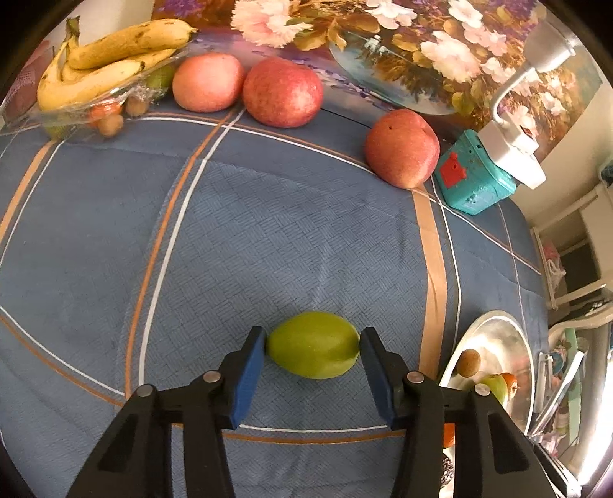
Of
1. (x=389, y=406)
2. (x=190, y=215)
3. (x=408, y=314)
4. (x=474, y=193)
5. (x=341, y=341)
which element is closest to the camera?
(x=389, y=406)

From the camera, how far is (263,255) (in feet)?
0.481

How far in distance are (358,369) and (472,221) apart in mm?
249

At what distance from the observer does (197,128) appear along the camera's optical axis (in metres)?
0.162

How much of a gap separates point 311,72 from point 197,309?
8.60 inches

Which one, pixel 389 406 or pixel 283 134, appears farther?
pixel 283 134

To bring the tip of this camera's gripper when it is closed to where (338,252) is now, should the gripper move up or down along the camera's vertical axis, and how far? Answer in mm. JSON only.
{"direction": "up", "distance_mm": 46}

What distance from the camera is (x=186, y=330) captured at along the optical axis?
11.9cm

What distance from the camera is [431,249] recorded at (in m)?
0.193

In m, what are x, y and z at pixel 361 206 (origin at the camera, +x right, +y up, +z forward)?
(0.042, 0.051, 0.185)

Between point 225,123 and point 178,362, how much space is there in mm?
196

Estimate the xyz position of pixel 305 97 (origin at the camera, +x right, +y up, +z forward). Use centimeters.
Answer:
(-0.4, 14.7, 16.3)

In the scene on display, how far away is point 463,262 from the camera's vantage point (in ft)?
0.679

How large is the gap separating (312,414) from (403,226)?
0.535ft

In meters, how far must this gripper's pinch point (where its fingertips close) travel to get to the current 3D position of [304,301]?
0.021

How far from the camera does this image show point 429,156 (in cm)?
17.4

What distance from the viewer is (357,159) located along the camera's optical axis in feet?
0.684

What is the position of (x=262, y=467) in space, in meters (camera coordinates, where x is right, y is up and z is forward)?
(-0.029, -0.122, 0.104)

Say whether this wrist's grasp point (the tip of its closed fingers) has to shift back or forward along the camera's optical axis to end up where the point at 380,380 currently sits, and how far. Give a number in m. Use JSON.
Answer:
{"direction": "back", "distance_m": 0.052}

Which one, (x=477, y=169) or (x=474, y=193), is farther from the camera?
(x=474, y=193)

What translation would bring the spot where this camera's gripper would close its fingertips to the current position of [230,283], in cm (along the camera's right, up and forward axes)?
(-4.8, 2.6, 0.5)

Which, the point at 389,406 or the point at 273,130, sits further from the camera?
the point at 273,130

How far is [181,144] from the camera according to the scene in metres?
0.153

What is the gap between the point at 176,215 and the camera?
13.6cm

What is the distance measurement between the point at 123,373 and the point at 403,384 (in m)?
0.147

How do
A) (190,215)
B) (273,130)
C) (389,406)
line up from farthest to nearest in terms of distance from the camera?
(273,130), (190,215), (389,406)

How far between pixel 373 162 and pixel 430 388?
7.70 inches
